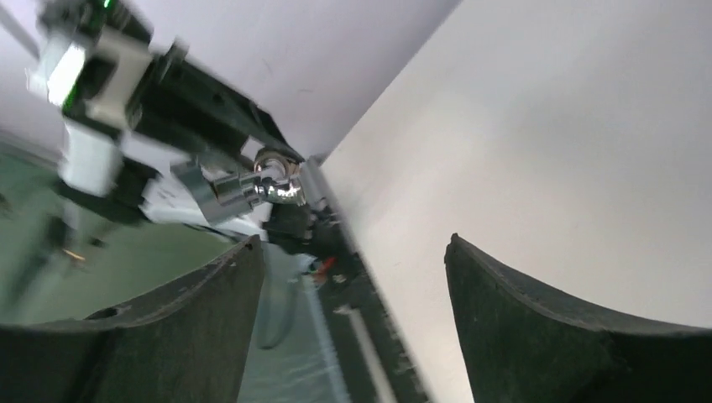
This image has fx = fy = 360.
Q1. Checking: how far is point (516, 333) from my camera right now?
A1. 8.4 centimeters, roughly.

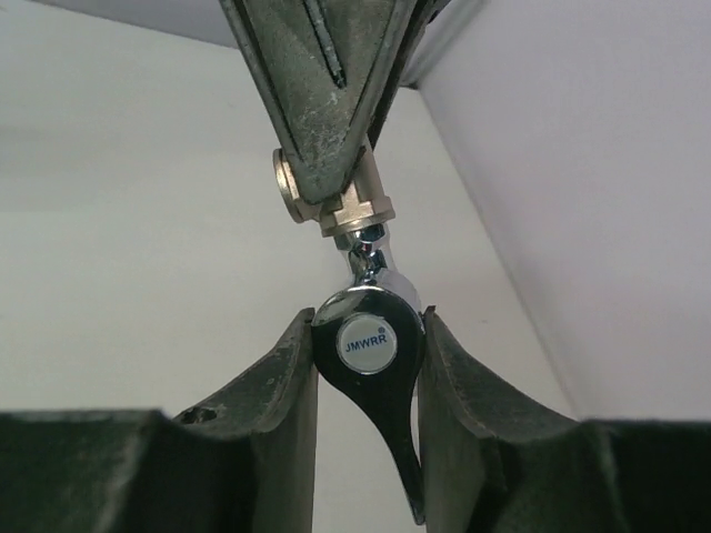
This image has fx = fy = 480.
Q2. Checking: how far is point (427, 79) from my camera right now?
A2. 91.1 centimeters, roughly.

